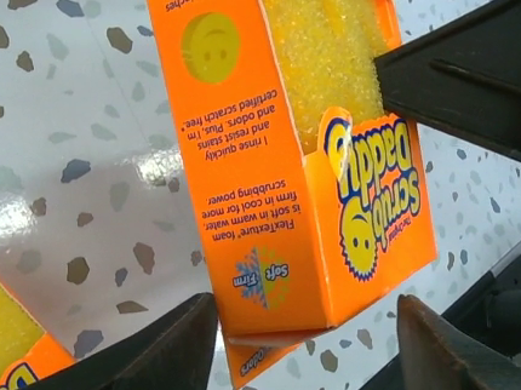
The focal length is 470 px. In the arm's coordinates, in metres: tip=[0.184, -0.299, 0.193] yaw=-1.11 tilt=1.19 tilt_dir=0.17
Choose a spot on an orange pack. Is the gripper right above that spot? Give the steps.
Orange pack: at (314, 234)
Where the gripper would land: (305, 304)
Gap right in the image: about -0.015 m
Gap up in the image: about 0.014 m
Image right, in the arm's axes = (cos(yaw), sin(yaw)) = (cos(-1.11), sin(-1.11)) = (0.445, -0.896)
Image up, in the arm's axes = (-sin(yaw), cos(yaw)) = (0.896, 0.445)
Move = gap right * image right + gap up * image up = -0.015 * (0.445, -0.896) + 0.014 * (0.896, 0.445) = (0.006, 0.020) m
Goal = tip + move = (0.184, -0.299) + (0.006, 0.020) = (0.190, -0.279) m
Length of the move = sqrt(0.006^2 + 0.020^2) = 0.021 m
Lined up (within 0.02 m)? 0.021 >= 0.02, so no
